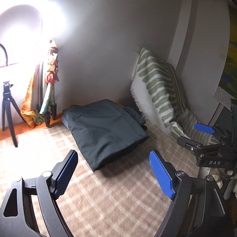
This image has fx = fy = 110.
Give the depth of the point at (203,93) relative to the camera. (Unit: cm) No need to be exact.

~99 cm

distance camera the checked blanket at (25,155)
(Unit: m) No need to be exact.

~0.22 m

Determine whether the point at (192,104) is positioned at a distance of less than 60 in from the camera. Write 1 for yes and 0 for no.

1

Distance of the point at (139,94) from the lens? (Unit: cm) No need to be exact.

~65 cm

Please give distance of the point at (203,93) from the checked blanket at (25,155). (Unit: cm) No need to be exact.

~151 cm

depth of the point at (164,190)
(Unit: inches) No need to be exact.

~3 in

